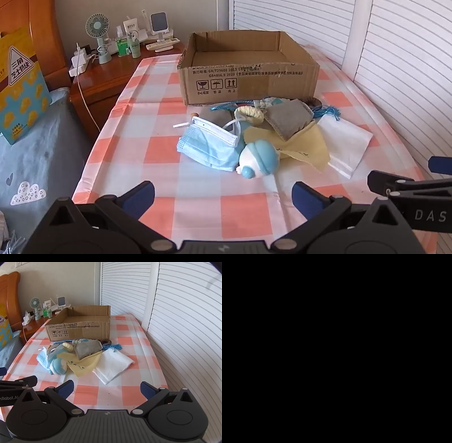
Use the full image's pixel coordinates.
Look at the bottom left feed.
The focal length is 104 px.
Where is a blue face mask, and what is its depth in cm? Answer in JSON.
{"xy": [43, 357], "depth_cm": 28.0}
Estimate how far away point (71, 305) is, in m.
0.976
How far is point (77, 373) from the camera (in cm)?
25.7
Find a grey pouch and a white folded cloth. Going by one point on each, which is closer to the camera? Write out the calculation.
Grey pouch: pixel (87, 348), depth ~ 31.6 cm
White folded cloth: pixel (113, 365), depth ~ 28.4 cm
Compare the depths: 28.4 < 31.6
Answer: white folded cloth
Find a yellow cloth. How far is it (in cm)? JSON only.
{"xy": [84, 365], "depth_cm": 28.9}
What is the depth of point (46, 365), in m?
0.259
